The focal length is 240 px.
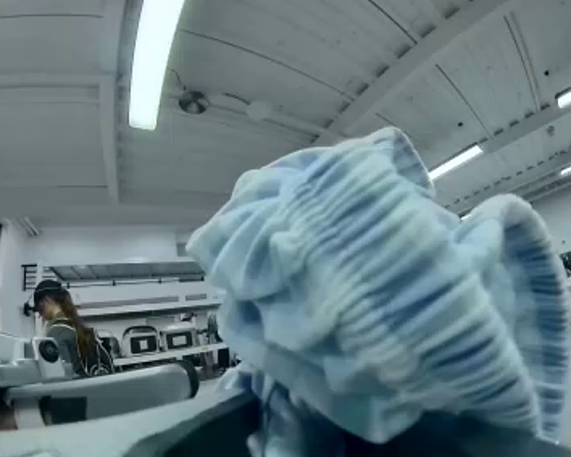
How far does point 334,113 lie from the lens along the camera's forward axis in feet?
7.74

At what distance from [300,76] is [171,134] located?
4.259 ft

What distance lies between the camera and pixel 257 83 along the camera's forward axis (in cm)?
194.4

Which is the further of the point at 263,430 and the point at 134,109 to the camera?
the point at 134,109

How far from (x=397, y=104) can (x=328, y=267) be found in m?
2.79

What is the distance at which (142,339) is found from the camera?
191.4 centimetres

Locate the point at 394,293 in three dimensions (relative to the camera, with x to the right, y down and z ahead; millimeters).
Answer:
(27, 15, 55)

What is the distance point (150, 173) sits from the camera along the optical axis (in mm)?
2698

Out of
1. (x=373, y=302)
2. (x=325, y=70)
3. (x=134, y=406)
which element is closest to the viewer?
(x=373, y=302)

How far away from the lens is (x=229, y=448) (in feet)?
0.21

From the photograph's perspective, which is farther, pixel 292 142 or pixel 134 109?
pixel 292 142

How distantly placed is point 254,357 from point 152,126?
2.01 m

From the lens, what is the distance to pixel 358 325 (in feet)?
0.19

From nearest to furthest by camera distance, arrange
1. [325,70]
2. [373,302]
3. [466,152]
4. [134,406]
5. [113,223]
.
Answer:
[373,302], [134,406], [325,70], [466,152], [113,223]

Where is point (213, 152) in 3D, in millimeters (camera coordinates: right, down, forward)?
(-777, -835, 2629)

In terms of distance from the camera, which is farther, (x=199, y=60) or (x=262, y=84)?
(x=262, y=84)

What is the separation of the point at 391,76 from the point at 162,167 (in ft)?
8.06

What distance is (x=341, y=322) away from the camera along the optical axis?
0.06m

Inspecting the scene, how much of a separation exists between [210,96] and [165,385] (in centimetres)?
228.4

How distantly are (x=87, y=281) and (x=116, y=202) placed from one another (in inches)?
38.28

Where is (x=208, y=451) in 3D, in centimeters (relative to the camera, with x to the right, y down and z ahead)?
(-2.6, 6.9, 5.6)

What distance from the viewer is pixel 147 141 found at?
2.25m

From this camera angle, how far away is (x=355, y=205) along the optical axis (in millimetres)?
63
